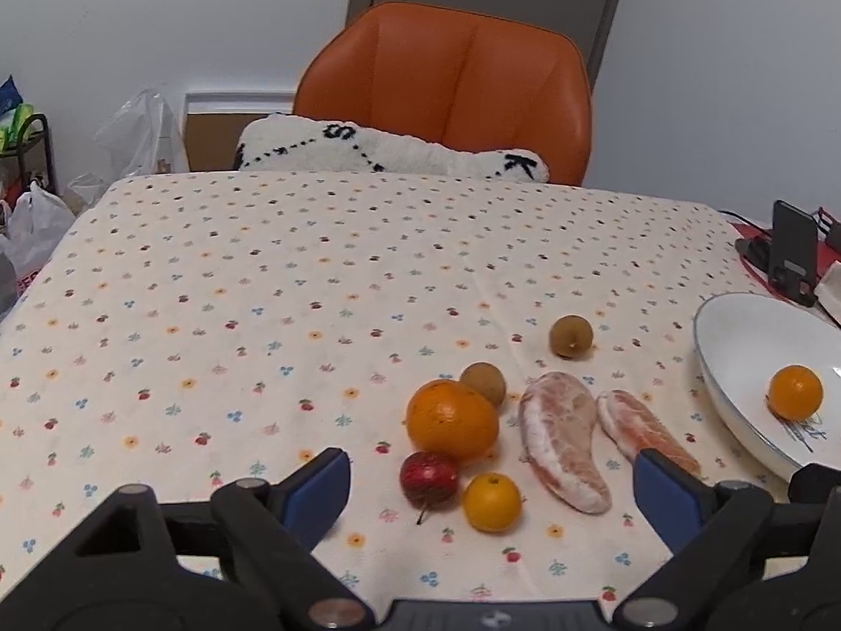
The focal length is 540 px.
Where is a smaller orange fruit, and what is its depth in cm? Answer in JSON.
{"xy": [493, 502], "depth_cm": 21.6}
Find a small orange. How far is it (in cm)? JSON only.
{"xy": [796, 389], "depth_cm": 30.5}
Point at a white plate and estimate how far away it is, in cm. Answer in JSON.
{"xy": [744, 334], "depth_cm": 37.7}
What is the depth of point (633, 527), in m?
0.243
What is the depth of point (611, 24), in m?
1.636
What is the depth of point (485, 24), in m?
0.804
